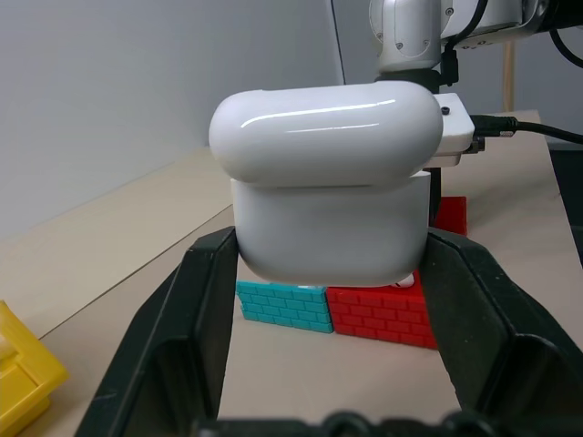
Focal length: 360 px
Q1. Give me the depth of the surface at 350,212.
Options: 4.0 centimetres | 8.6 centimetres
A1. 8.6 centimetres

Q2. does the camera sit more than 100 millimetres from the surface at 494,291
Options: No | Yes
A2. No

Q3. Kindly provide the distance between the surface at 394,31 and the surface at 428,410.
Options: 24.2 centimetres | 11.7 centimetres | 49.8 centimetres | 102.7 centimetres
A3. 24.2 centimetres

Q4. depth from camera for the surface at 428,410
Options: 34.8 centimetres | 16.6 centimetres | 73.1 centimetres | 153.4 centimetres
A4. 16.6 centimetres

